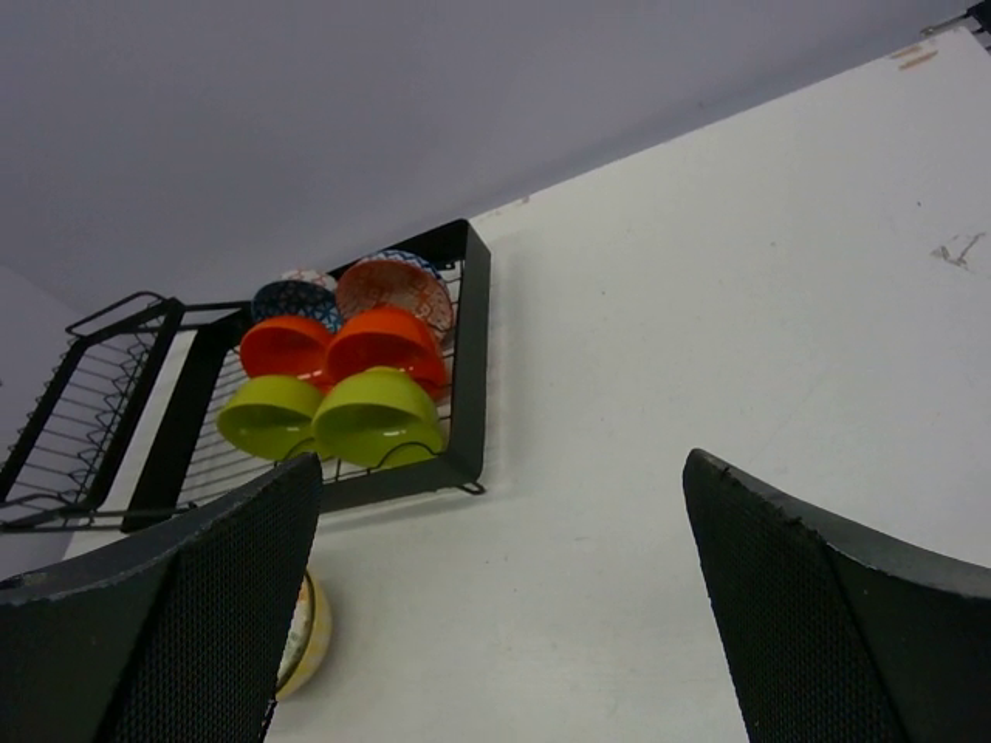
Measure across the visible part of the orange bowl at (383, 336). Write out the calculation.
Physical size ≈ 9.3 cm
Edge pixels: (334, 340), (439, 356)
Apparent size = sqrt((439 - 334)^2 + (356 - 340)^2) = 106 px
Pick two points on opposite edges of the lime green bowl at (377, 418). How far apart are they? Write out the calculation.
Physical size ≈ 10.7 cm
Edge pixels: (313, 433), (434, 406)
Apparent size = sqrt((434 - 313)^2 + (433 - 406)^2) = 124 px
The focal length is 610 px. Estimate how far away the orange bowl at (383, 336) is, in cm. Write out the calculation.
Distance from the camera = focal length * physical size / apparent size = 610 * 9.3 / 106 = 53.5 cm
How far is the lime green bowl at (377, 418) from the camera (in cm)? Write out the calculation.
Distance from the camera = focal length * physical size / apparent size = 610 * 10.7 / 124 = 52.6 cm
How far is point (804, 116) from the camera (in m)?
0.575
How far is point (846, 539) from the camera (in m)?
0.090
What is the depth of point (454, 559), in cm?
49.7
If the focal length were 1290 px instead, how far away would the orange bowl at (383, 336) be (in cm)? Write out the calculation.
Distance from the camera = focal length * physical size / apparent size = 1290 * 9.3 / 106 = 113.2 cm
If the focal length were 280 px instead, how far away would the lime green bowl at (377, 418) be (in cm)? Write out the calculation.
Distance from the camera = focal length * physical size / apparent size = 280 * 10.7 / 124 = 24.2 cm
